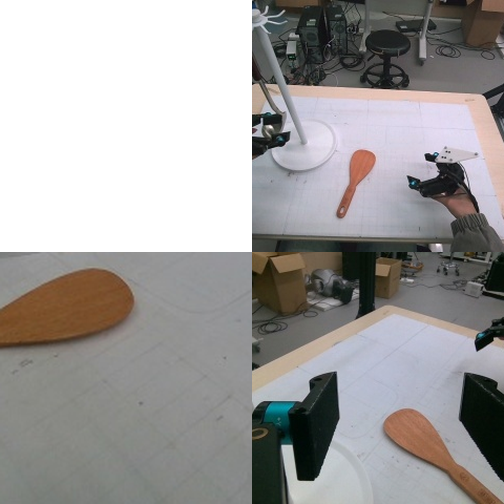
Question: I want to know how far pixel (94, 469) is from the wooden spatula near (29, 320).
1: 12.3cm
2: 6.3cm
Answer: 1

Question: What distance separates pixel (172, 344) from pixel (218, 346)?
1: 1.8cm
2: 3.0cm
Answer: 2

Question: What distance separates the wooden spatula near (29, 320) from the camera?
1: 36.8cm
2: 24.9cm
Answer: 2

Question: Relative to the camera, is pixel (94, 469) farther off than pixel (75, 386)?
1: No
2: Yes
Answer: 1

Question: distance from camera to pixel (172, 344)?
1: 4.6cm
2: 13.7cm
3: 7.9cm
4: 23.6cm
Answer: 4

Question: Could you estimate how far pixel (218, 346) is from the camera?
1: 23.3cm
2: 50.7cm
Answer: 1

